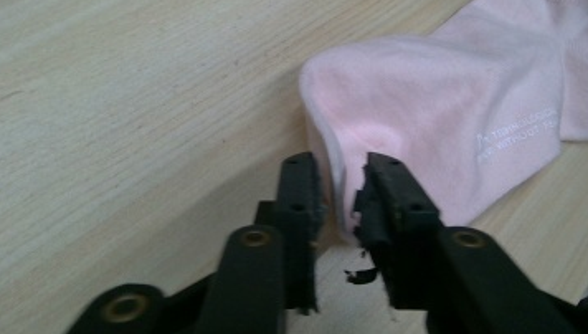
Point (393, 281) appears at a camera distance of 74 mm.
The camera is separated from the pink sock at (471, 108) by 113 mm.
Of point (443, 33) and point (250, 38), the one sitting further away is point (443, 33).
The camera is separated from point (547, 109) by 138 mm.
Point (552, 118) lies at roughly 139 mm from the camera.
